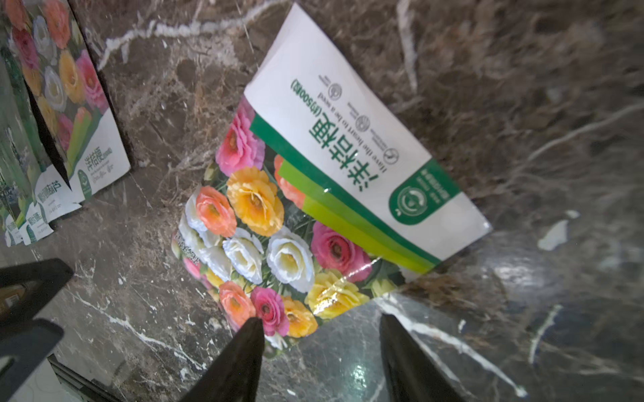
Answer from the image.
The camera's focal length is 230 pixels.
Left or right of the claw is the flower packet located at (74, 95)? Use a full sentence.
To center on the flower packet located at (74, 95), the arm must translate left.

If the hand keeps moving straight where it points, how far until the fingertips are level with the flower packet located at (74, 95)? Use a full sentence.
The approach depth from the fingertips to the flower packet located at (74, 95) is about 138 mm.

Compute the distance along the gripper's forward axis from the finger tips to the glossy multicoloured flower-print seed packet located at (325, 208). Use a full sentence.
The approach depth from the fingertips to the glossy multicoloured flower-print seed packet located at (325, 208) is about 36 mm.

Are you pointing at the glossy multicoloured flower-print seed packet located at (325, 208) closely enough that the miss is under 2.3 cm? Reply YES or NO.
NO

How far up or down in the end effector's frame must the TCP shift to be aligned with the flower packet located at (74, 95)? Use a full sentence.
The up/down offset of the flower packet located at (74, 95) from the tool axis, in the gripper's own frame, is 76 mm up.

